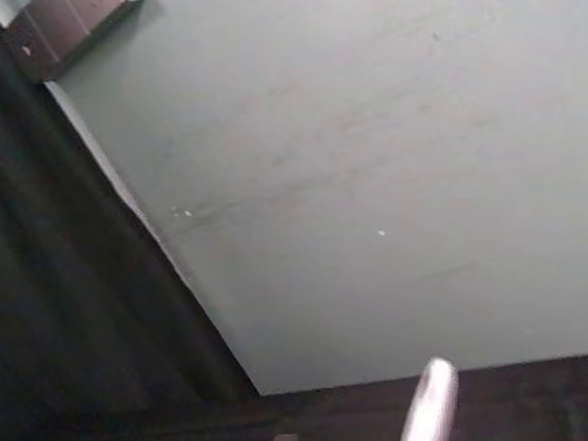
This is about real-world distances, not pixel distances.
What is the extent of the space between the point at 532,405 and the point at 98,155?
82.1cm

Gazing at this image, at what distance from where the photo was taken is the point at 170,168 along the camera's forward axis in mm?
901

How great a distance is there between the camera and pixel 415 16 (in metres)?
0.622

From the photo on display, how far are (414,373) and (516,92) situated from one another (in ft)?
1.579

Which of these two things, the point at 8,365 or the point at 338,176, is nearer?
the point at 338,176

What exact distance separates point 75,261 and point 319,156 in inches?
18.66

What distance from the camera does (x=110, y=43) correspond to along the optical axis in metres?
0.840

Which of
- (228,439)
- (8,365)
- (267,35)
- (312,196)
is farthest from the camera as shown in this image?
(8,365)

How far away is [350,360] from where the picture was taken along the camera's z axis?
0.906 metres

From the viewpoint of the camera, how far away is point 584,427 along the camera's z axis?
312 mm

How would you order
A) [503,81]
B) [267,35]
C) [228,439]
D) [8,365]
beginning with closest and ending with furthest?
1. [228,439]
2. [503,81]
3. [267,35]
4. [8,365]

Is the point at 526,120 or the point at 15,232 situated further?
the point at 15,232

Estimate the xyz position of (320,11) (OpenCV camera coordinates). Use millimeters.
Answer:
(34, -259, 670)

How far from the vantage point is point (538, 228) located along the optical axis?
65.8 centimetres

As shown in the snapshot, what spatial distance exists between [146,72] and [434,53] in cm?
44.2

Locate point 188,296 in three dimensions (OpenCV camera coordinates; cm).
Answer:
(-19.3, 14.1, 97.7)

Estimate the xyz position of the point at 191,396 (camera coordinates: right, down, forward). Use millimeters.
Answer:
(-196, 338, 999)

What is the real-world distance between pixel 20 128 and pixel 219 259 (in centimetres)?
38.2

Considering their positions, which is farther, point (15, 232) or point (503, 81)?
point (15, 232)

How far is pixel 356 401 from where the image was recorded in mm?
462

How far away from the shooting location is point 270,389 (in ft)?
3.404

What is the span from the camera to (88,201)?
36.40 inches

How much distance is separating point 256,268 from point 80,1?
47.2cm
